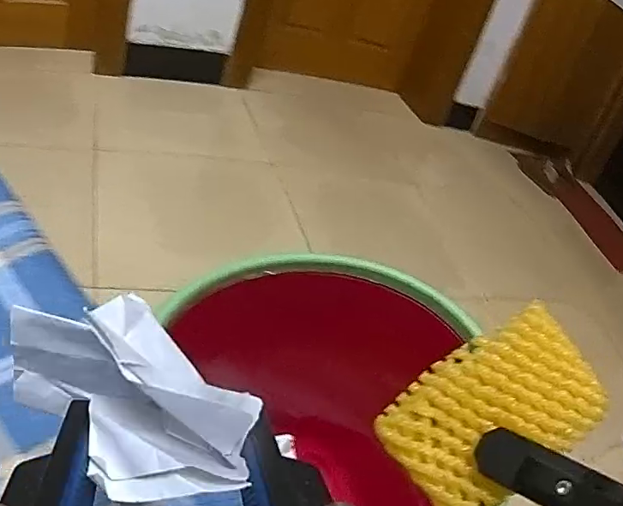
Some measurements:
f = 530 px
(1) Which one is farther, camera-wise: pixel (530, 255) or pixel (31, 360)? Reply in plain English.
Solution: I think pixel (530, 255).
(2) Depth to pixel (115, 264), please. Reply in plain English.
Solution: About 40.0 in from the camera.
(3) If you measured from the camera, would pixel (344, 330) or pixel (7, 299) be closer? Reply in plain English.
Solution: Pixel (7, 299) is closest.
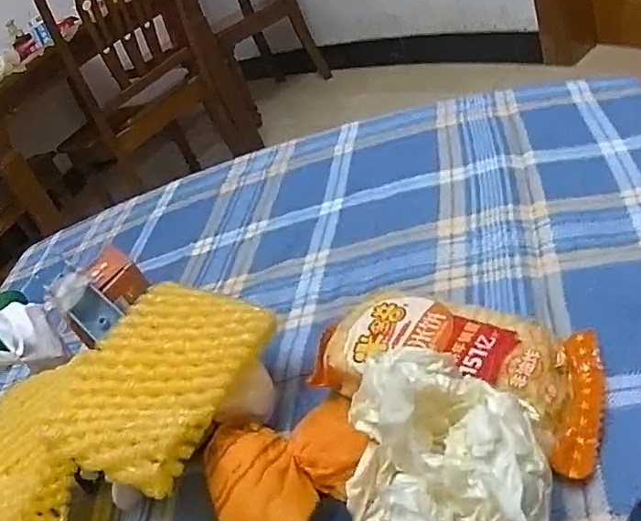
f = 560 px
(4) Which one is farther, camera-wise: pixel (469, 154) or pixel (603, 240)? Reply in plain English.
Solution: I think pixel (469, 154).
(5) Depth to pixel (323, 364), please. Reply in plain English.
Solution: About 7.5 in from the camera.
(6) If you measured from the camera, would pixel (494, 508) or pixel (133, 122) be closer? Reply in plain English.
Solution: Pixel (494, 508) is closest.
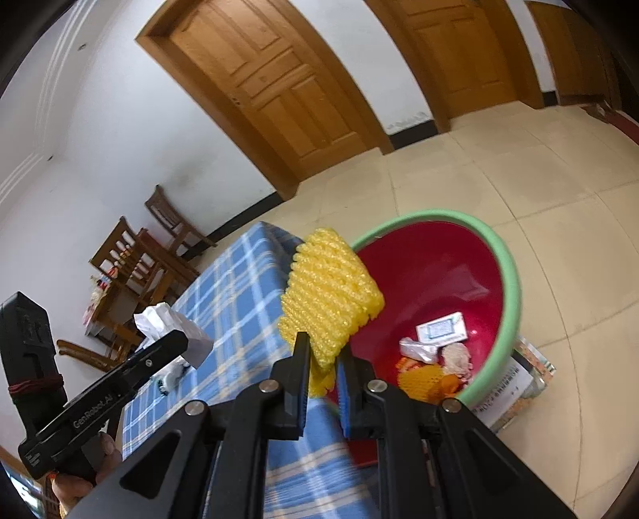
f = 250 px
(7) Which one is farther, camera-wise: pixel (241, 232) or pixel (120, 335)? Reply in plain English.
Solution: I think pixel (241, 232).
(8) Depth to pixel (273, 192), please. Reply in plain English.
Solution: About 77.0 in from the camera.
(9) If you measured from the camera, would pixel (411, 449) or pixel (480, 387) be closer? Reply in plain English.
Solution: Pixel (411, 449) is closest.
